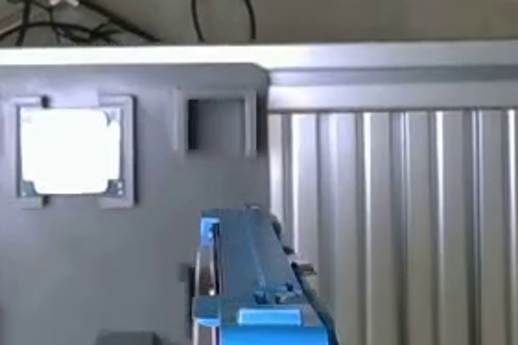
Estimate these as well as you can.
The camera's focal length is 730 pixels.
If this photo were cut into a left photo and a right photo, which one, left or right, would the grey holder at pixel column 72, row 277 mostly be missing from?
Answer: right
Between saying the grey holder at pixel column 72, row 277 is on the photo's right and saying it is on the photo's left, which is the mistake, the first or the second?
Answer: the first
